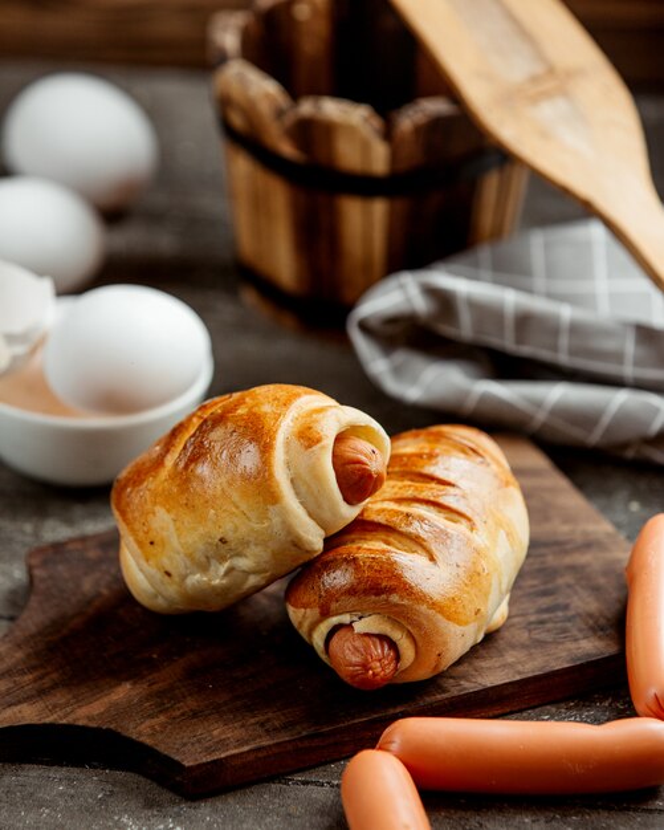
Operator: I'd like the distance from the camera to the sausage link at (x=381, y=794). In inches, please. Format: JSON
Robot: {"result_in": 21.2}
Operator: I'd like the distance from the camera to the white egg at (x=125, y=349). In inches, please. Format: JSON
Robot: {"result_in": 26.4}
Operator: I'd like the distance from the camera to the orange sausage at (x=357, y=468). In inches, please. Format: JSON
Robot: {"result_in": 22.7}
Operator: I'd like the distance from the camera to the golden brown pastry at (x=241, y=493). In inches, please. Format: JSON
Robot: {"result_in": 22.8}
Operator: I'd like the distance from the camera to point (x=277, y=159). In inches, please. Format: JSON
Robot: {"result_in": 31.3}
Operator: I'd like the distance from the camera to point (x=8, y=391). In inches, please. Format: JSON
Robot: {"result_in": 27.8}
